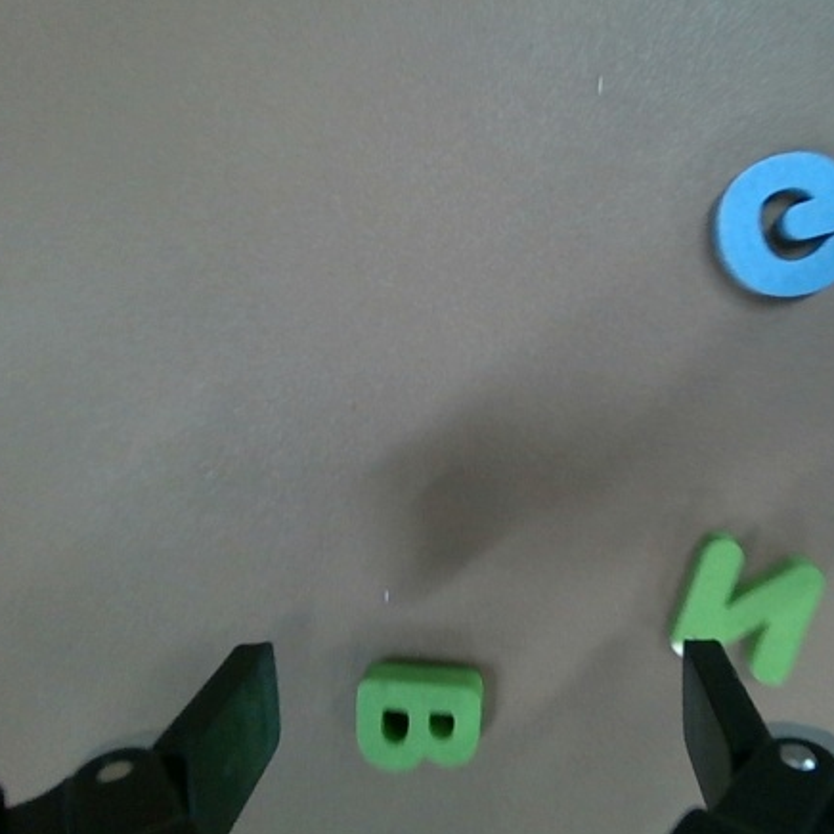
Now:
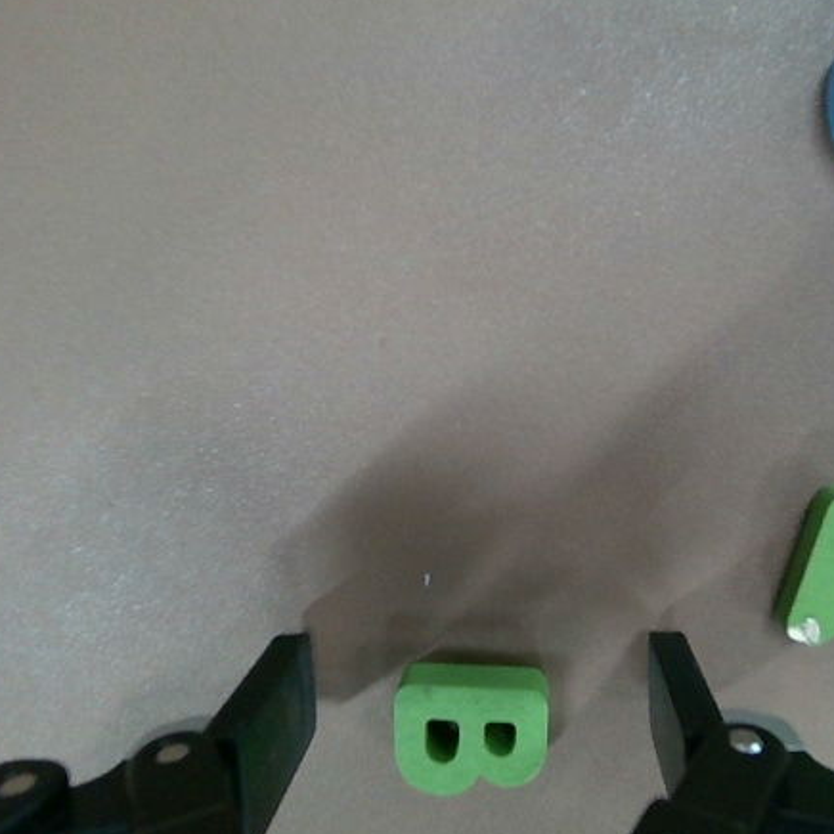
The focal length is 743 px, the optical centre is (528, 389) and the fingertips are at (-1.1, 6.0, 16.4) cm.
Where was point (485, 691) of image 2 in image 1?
[430, 687]
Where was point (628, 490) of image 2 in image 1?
[551, 530]
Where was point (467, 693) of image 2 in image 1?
[416, 688]
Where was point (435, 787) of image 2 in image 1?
[388, 764]
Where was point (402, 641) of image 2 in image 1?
[364, 645]
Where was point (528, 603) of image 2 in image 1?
[468, 616]
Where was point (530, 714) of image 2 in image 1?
[466, 706]
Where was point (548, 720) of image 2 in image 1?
[481, 711]
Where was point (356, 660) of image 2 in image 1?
[325, 660]
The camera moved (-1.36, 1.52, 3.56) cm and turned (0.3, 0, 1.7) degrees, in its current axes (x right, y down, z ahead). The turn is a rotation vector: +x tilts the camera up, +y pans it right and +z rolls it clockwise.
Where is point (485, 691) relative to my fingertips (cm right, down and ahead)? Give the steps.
Match in image 1: (430, 687)
Lens distortion: small
With the camera's turn undone = (430, 687) rotated by (-0.3, 0, -1.7) degrees = (439, 694)
Shift in x = 439 - 485 = -46 px
Pixels from centre = 439 - 528 = -89 px
Depth = (focal length * move right - pixels from centre * move ahead) / shift = (743 * (-1.36) - (-89) * 3.56) / (-46) = (-1010.48 - (-316.84)) / (-46) = -693.64 / (-46) = 15.1 cm
Right of the camera = (x - centre x) * depth / focal length = (485 - 528) * 15.1 / 743 = -0.9 cm
Down from the camera = (y - centre y) * depth / focal length = (691 - 389) * 15.1 / 743 = 6.1 cm
From the fingertips = (right, down, depth) - fingertips = (-0.9, 6.1, 15.1) - (-1.1, 6.0, 16.4) = (0.2, 0.1, -1.3) cm
Would the fingertips close on that exact spot? yes
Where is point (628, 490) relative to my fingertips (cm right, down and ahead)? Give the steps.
Match in image 1: (551, 530)
Lens distortion: small
With the camera's turn undone = (551, 530) rotated by (-0.3, 0, -1.7) degrees = (555, 533)
Shift in x = 555 - 628 = -73 px
Pixels from centre = 555 - 528 = 27 px
Depth = (focal length * move right - pixels from centre * move ahead) / shift = (743 * (-1.36) - 27 * 3.56) / (-73) = (-1010.48 - 96.12) / (-73) = -1106.6 / (-73) = 15.2 cm
Right of the camera = (x - centre x) * depth / focal length = (628 - 528) * 15.2 / 743 = 2.0 cm
Down from the camera = (y - centre y) * depth / focal length = (490 - 389) * 15.2 / 743 = 2.1 cm
From the fingertips = (right, down, depth) - fingertips = (2.0, 2.1, 15.2) - (-1.1, 6.0, 16.4) = (3.1, -3.9, -1.2) cm
Would the fingertips close on that exact spot? no
